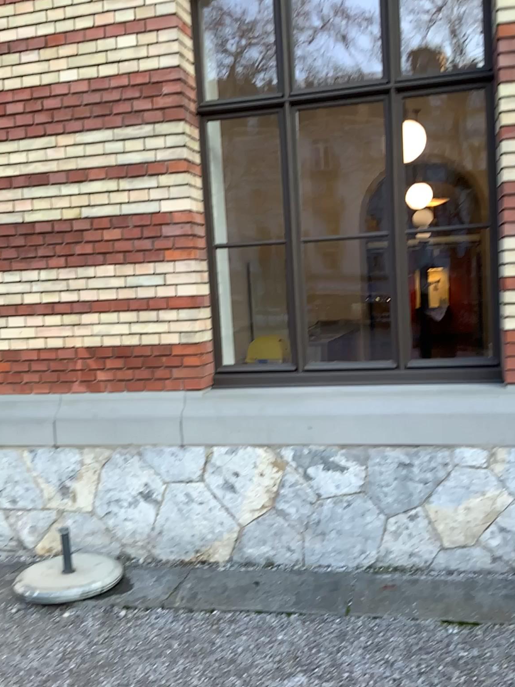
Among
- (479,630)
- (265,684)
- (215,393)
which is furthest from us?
(215,393)

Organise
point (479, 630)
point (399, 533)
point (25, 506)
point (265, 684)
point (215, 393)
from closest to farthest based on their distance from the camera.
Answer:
1. point (265, 684)
2. point (479, 630)
3. point (399, 533)
4. point (215, 393)
5. point (25, 506)

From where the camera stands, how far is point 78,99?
13.8 feet

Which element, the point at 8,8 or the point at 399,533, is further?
the point at 8,8

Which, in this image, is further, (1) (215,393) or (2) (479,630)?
(1) (215,393)

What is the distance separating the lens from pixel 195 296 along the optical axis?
4.24 metres

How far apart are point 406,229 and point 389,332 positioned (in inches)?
23.9

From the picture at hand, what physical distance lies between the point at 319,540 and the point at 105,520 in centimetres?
132

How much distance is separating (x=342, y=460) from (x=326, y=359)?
0.65 metres

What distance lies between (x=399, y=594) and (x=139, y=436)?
5.62 feet

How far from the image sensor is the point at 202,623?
3.44 metres

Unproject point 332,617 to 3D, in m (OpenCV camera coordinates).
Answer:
(0.37, 1.34, 3.43)

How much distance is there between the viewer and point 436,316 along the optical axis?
13.4ft

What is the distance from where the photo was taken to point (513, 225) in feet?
12.1

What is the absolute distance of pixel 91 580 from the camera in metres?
3.88

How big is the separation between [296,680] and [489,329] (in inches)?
82.1

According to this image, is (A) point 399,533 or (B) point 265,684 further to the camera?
(A) point 399,533

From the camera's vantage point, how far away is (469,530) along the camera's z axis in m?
3.78

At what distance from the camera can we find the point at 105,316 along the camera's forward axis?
431 cm

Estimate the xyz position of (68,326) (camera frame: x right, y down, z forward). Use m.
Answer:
(-1.16, -0.10, 4.36)

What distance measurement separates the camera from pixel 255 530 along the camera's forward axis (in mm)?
4063

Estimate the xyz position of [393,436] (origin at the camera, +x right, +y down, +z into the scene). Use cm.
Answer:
(74, 51, 383)

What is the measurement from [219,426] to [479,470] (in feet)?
4.77
